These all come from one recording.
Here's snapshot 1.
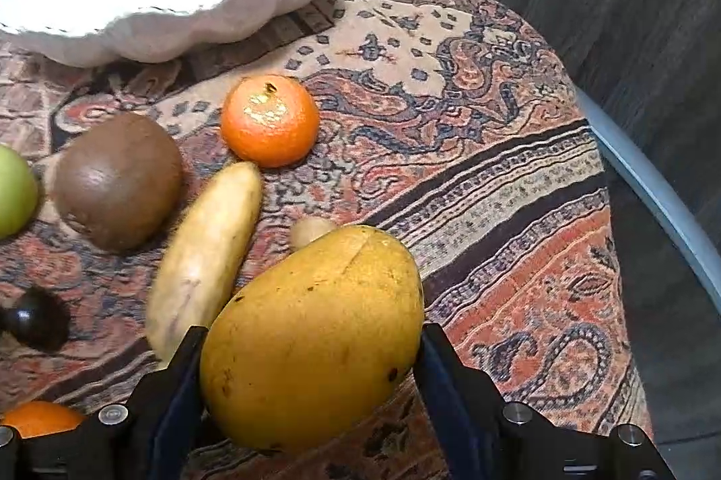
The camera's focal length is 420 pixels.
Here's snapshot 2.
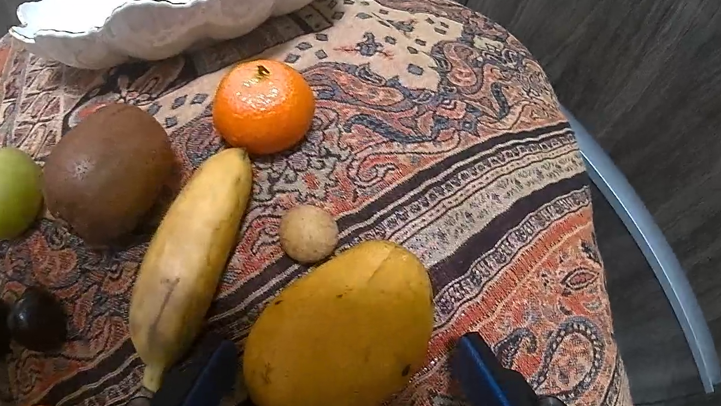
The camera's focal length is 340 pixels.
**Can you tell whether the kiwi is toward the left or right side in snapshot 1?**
left

